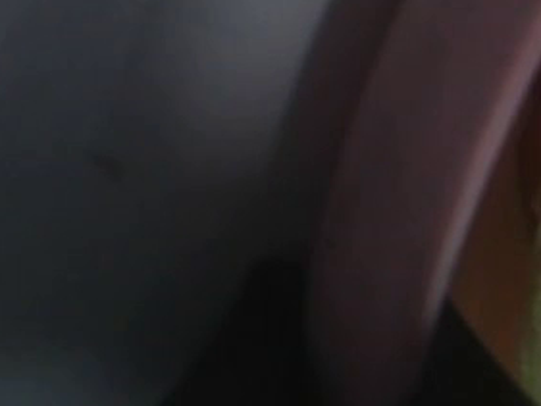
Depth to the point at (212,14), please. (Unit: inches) Roughly 4.1in.
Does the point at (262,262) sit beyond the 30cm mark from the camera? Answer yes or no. No.
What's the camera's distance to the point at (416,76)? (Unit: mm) Roughly 86mm.
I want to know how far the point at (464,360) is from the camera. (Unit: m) Roughly 0.092m.
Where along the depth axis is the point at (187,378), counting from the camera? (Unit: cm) Roughly 9.1cm.
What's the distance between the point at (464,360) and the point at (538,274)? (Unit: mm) Roughly 29mm.
